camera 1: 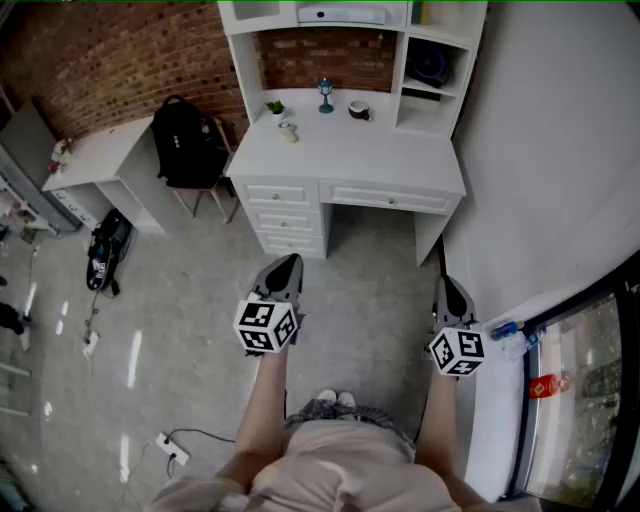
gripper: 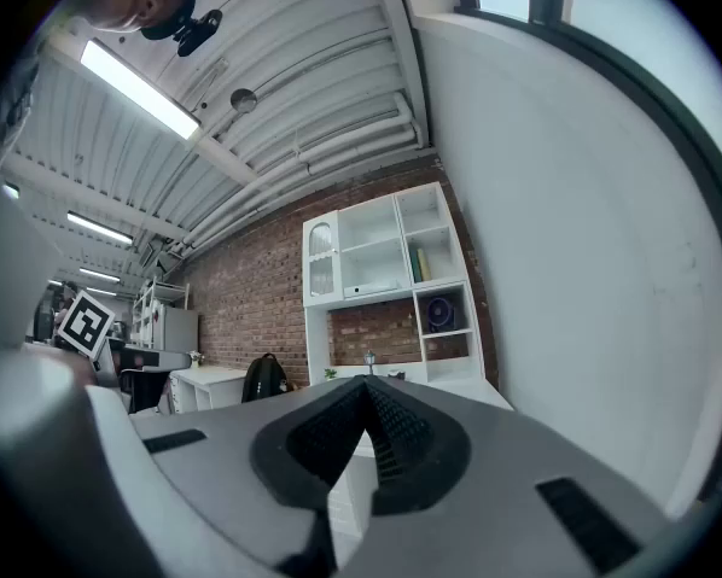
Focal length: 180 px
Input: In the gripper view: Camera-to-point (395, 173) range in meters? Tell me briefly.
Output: 1.56 m or so.
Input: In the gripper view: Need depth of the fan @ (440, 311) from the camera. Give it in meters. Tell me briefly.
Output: Approximately 0.94 m.
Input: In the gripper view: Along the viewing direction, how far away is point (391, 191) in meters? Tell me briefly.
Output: 1.53 m, roughly.
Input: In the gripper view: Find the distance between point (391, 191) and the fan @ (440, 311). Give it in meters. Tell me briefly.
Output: It's about 1.19 m.
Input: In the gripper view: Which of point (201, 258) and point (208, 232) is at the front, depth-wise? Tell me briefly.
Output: Closer: point (208, 232)
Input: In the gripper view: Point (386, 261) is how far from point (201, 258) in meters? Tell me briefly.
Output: Looks like 3.44 m.
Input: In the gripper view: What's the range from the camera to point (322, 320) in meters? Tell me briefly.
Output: Roughly 1.38 m.
